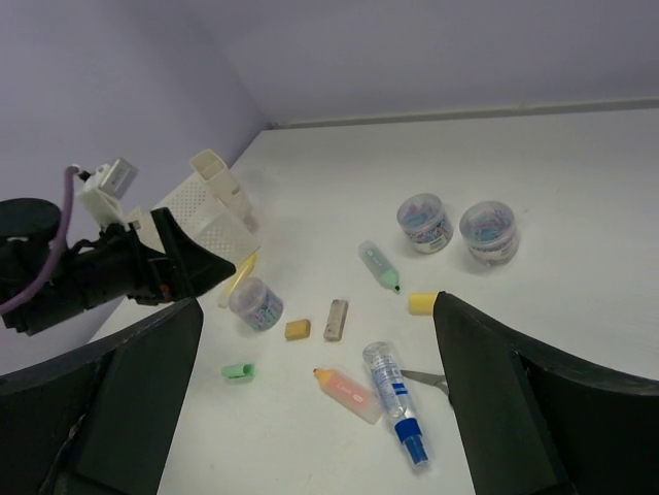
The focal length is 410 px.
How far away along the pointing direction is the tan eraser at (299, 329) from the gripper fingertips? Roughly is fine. around 0.19 meters
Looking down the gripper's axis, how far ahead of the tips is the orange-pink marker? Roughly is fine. around 0.08 meters
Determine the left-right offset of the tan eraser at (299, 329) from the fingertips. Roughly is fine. left 0.04 meters
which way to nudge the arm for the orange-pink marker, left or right right
